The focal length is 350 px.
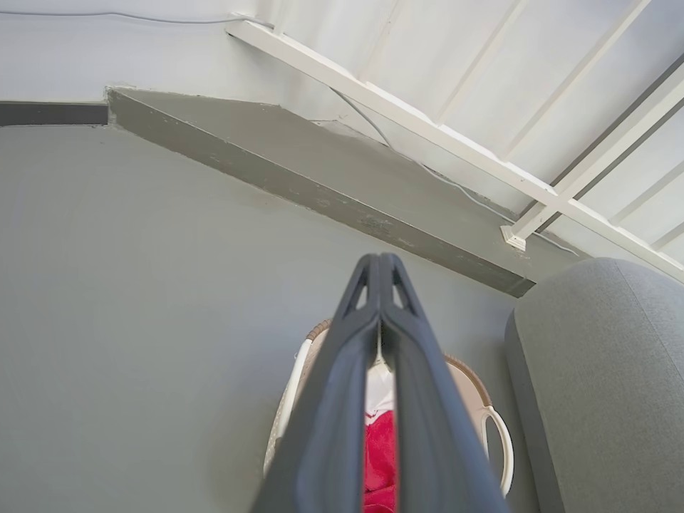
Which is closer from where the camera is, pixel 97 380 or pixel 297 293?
pixel 97 380

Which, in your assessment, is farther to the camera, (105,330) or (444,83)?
(444,83)

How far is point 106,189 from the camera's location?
1.974 feet

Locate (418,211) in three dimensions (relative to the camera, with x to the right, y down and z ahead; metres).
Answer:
(0.188, -0.112, 0.843)

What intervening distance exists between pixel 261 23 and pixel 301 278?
0.508m

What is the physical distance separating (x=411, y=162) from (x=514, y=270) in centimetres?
41.5

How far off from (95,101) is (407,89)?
722mm

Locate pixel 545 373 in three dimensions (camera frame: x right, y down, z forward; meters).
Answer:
(0.345, 0.200, 0.569)

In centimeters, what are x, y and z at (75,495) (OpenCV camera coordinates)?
(-27.4, 24.6, 36.3)

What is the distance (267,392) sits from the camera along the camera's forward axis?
1.670ft

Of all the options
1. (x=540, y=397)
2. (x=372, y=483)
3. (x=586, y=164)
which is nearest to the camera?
(x=372, y=483)

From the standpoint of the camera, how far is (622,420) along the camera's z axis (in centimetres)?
43.1

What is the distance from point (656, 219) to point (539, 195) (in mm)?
404

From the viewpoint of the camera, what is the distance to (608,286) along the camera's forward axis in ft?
1.766

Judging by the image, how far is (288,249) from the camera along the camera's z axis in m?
0.693

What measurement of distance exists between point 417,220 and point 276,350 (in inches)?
17.74

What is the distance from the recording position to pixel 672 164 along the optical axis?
84.1 cm

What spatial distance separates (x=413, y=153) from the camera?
100.8cm

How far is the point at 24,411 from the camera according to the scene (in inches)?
15.16

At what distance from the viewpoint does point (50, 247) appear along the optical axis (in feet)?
1.650

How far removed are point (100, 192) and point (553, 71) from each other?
1.063 m

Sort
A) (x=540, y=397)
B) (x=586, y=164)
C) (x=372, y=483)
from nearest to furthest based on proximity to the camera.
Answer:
(x=372, y=483) < (x=540, y=397) < (x=586, y=164)

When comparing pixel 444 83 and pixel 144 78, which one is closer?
pixel 144 78
